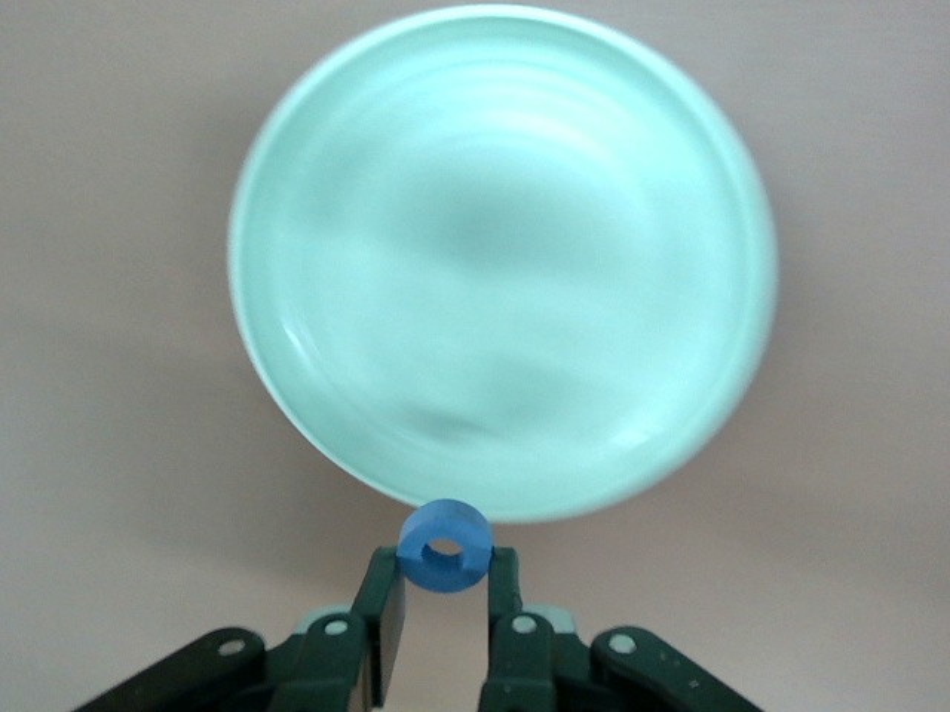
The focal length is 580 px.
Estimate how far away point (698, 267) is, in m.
0.22
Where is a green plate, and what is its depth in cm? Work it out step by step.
Pixel: (502, 255)
Endpoints: (234, 208), (771, 315)
Apparent size = √((771 - 234)² + (315 - 208)²) = 548 px
True size ≈ 19.6 cm
Distance from the camera = focal length · true size / apparent size = 580 · 19.6 / 548 = 20.7 cm
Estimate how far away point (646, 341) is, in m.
0.23
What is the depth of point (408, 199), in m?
0.22
